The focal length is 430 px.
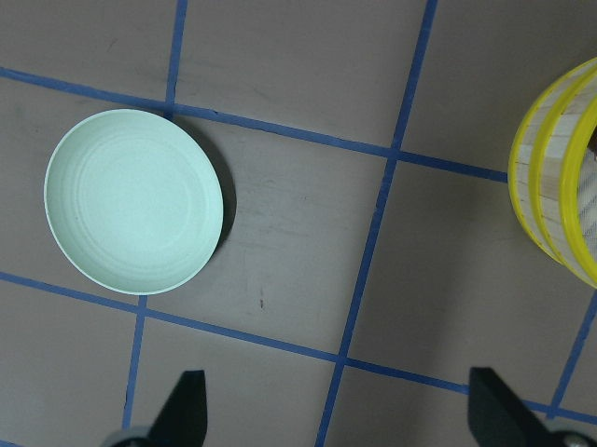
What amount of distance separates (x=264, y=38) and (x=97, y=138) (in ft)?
0.682

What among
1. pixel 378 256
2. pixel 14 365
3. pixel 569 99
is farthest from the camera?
pixel 14 365

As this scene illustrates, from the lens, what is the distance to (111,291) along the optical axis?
0.509 meters

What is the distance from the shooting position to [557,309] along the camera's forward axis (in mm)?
455

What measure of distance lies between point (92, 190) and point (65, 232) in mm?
55

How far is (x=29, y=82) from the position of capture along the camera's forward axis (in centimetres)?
47.1

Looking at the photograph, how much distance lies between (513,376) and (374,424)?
16.5cm

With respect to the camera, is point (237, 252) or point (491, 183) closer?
point (491, 183)

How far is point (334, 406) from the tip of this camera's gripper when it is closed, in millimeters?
382

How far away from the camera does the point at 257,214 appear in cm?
47.1

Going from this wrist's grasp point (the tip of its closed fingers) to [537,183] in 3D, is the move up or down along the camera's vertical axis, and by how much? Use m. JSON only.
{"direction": "up", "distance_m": 0.092}

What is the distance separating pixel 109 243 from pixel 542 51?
0.493 metres

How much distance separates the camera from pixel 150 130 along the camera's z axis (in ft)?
1.502

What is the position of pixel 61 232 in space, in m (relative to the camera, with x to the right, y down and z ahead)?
(-0.266, 0.011, 0.475)

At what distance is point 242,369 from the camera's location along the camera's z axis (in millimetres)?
510

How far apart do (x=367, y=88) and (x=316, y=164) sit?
91 mm

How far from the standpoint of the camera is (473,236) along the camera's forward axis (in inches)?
17.72

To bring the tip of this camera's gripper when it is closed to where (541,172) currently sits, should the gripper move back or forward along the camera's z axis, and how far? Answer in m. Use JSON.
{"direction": "forward", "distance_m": 0.199}

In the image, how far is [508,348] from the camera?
0.469 meters

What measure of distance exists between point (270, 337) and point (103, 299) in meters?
0.205

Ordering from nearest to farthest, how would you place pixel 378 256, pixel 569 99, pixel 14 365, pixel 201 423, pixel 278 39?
pixel 201 423 → pixel 569 99 → pixel 278 39 → pixel 378 256 → pixel 14 365

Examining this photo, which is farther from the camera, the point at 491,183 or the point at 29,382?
the point at 29,382

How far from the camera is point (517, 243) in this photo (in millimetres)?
447

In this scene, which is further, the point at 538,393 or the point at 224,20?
the point at 538,393

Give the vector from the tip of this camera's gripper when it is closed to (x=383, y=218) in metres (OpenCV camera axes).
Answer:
(0.074, -0.063, 0.296)

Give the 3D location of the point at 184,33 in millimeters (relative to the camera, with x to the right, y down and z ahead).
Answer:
(-121, -195, 443)

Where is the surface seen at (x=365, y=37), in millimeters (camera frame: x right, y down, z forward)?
(62, -182, 424)
